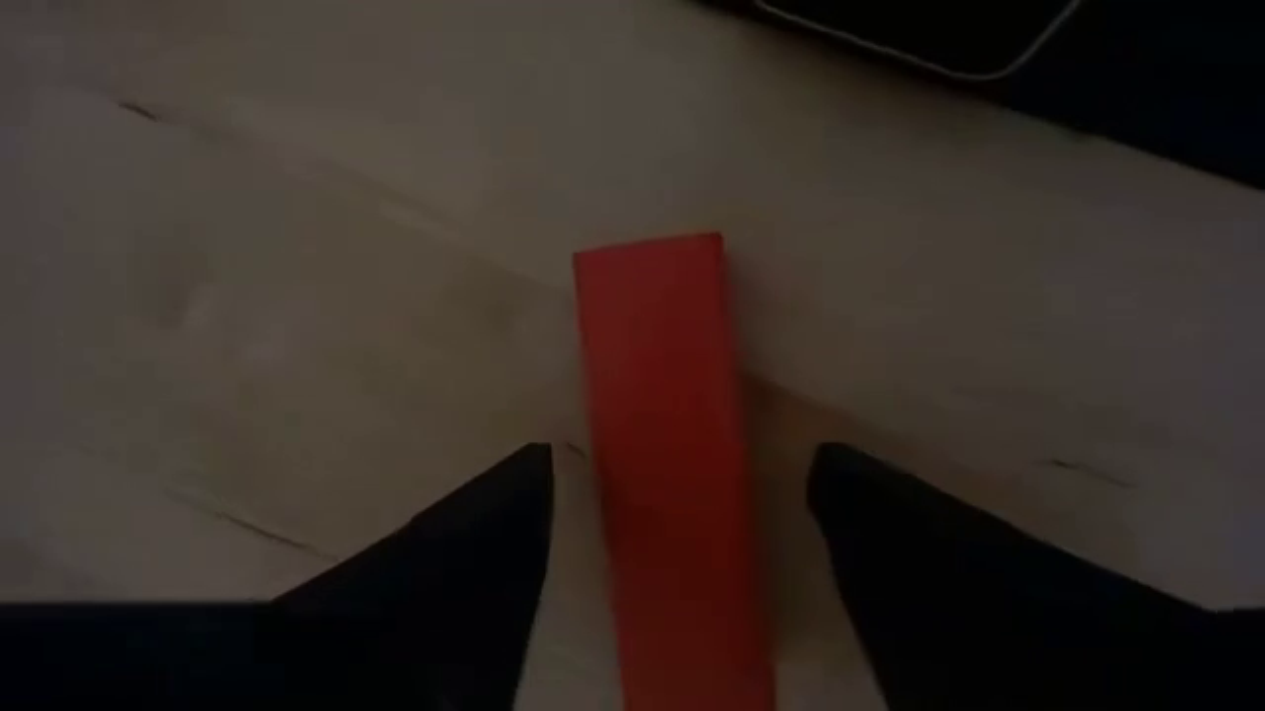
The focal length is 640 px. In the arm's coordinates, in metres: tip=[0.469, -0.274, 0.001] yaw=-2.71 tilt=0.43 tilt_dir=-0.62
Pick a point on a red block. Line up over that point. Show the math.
Red block: at (663, 453)
Spot straight below the gripper: (696, 473)
Error right in the picture ≈ -0.001 m
Error up in the picture ≈ 0.006 m
Picture right, in the arm's axes = (cos(yaw), sin(yaw)) = (cos(-2.71), sin(-2.71)) = (-0.908, -0.418)
Picture up, in the arm's axes = (-sin(yaw), cos(yaw)) = (0.418, -0.908)
Move = error right × picture right + error up × picture up = -0.001 × (-0.908, -0.418) + 0.006 × (0.418, -0.908) = (0.003, -0.005) m
Target = tip + move = (0.469, -0.274) + (0.003, -0.005) = (0.472, -0.279) m
Length of the move = √(0.003² + (-0.005)²) = 0.006 m
Lined up to begin with (within 0.02 m)? 0.006 < 0.02, so yes
